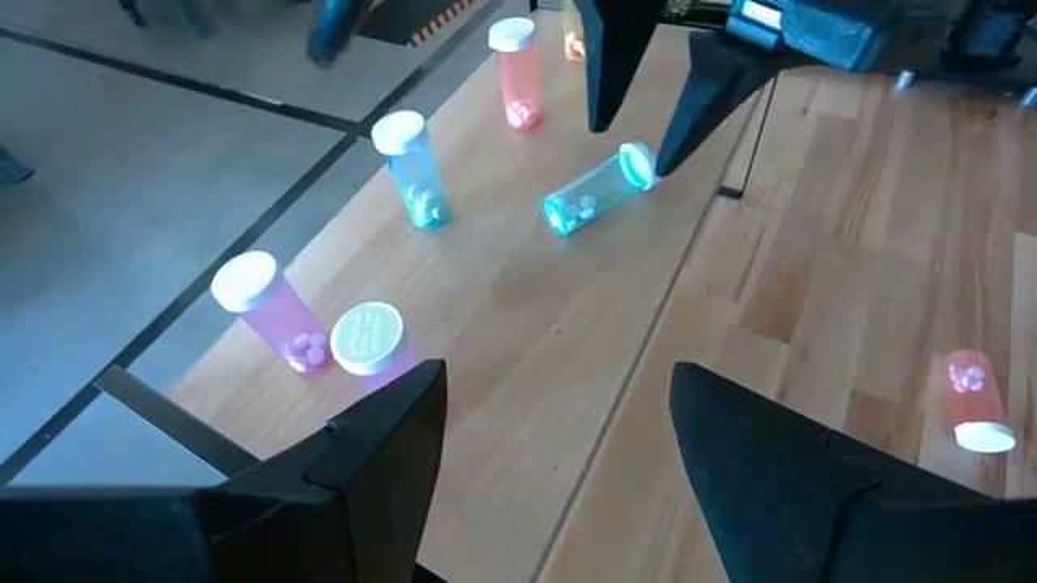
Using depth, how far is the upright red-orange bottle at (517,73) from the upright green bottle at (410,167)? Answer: about 10 centimetres
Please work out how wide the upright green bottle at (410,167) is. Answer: about 2 centimetres
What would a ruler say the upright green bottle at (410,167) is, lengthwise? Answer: about 7 centimetres
